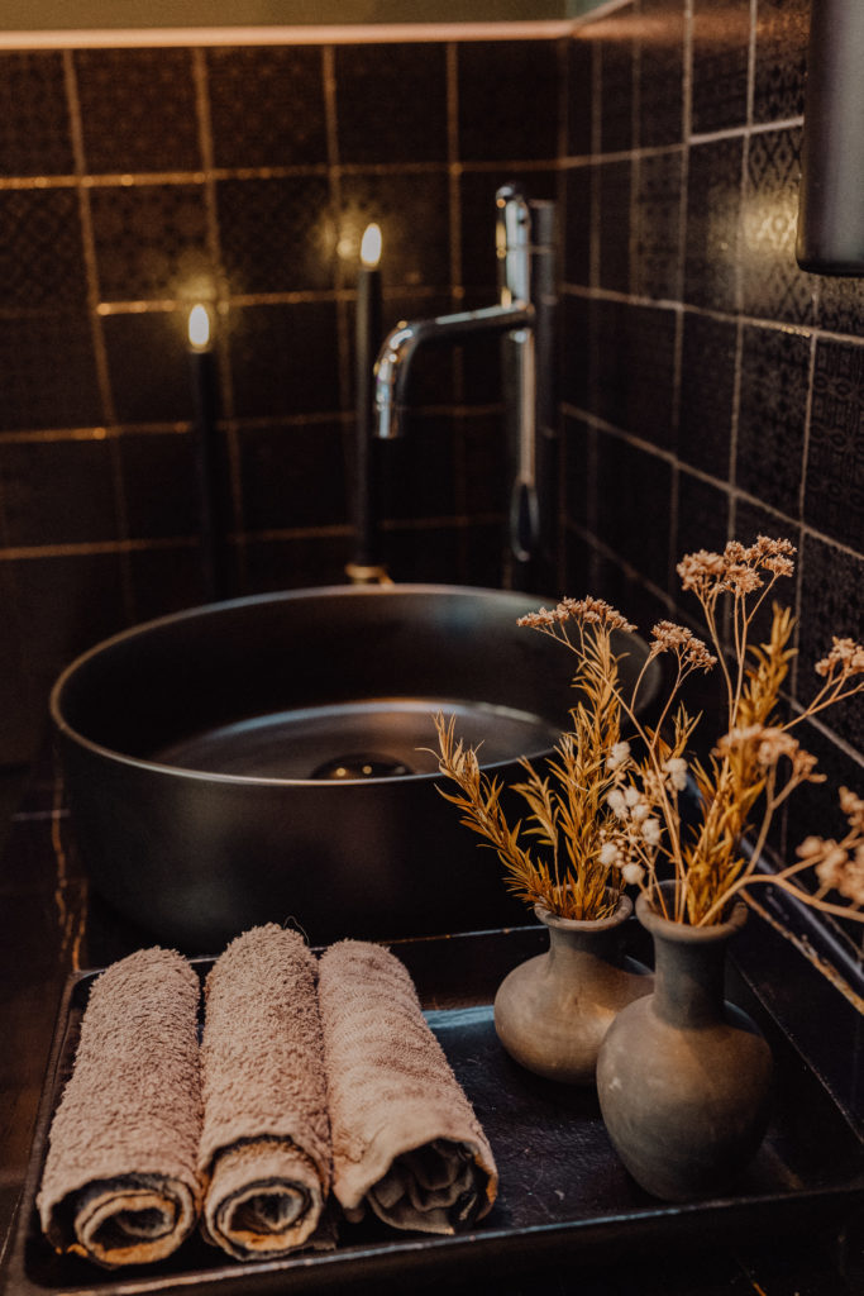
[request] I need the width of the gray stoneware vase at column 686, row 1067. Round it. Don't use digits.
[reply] Seven centimetres
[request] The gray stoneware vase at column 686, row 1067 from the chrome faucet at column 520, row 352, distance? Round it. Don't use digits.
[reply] Sixty-three centimetres
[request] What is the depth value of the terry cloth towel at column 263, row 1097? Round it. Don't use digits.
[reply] Seventy-nine centimetres
